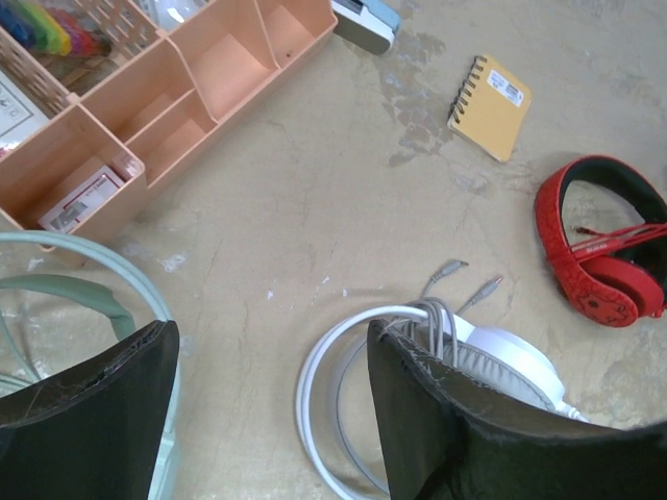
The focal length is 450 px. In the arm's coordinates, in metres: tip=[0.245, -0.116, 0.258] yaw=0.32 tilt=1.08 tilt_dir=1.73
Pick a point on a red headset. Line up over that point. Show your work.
Red headset: at (631, 273)
Spot straight below the gripper: (201, 347)
Error right in the image ~ 0.392 m
Error up in the image ~ 0.069 m
Image right, in the arm's axes = (cos(yaw), sin(yaw)) = (cos(0.32), sin(0.32)) = (0.949, 0.315)
Image up, in the arm's axes = (-sin(yaw), cos(yaw)) = (-0.315, 0.949)
Move = error right * image right + error up * image up = 0.392 * (0.949, 0.315) + 0.069 * (-0.315, 0.949) = (0.350, 0.189) m
Goal = tip + move = (0.245, -0.116) + (0.350, 0.189) = (0.595, 0.073) m
Distance to move = sqrt(0.350**2 + 0.189**2) = 0.398 m
Lined up to begin with (within 0.02 m)? 0.398 >= 0.02, so no
